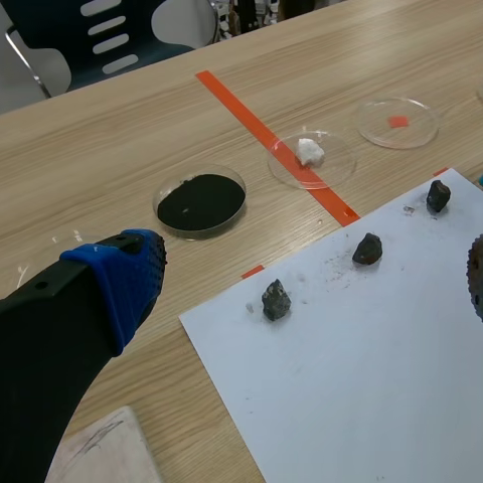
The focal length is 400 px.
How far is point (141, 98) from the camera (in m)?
0.503
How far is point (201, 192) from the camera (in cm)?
38.9
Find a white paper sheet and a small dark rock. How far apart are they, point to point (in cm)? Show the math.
White paper sheet: at (381, 382), depth: about 27.2 cm
Small dark rock: at (368, 254), depth: about 32.2 cm
Difference across the image: about 8.8 cm
Depth difference = 32.2 - 27.2 = 5.0 cm
Total distance = sqrt(difference across the image^2 + depth difference^2) = sqrt(8.8^2 + 5.0^2) = 10.1 cm
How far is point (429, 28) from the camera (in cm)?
58.5
